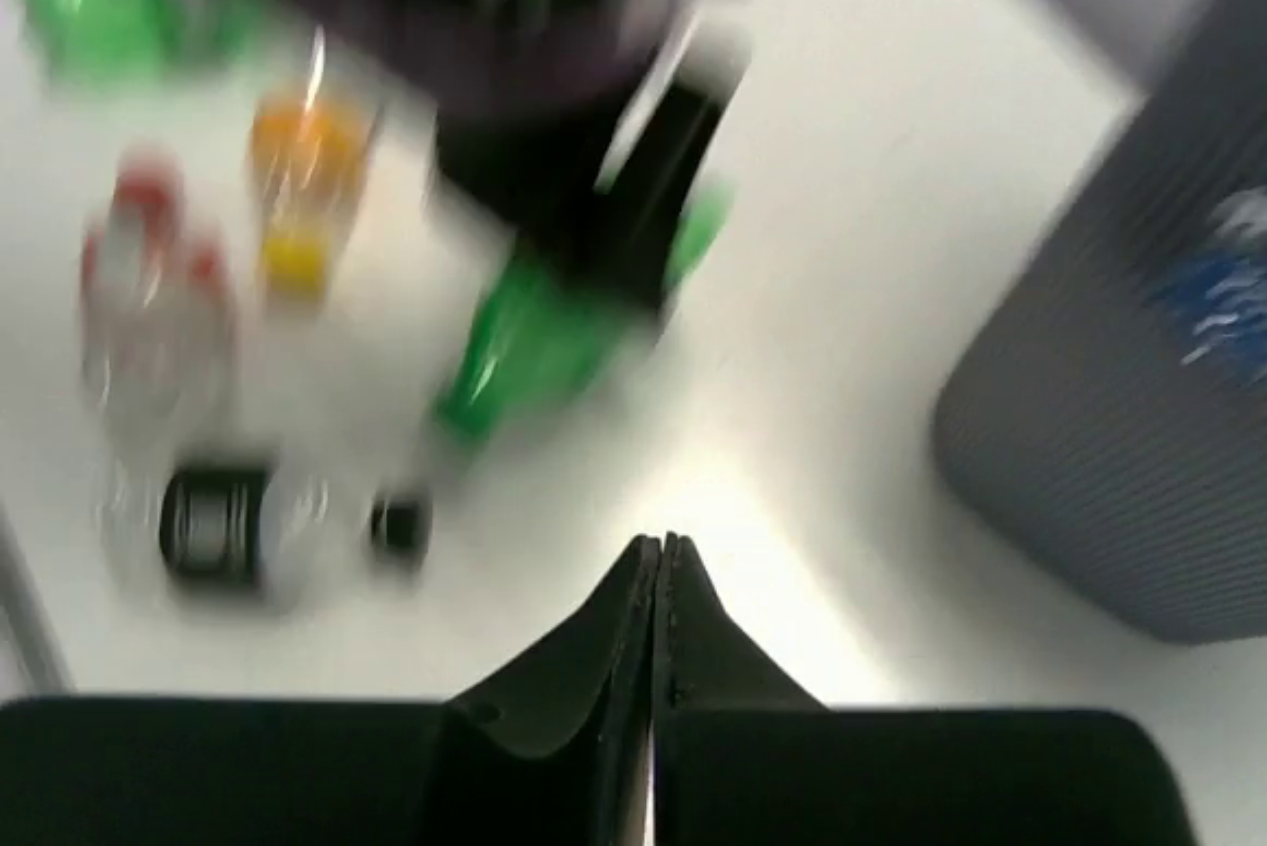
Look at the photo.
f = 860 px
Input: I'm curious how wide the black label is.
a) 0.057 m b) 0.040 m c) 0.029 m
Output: b
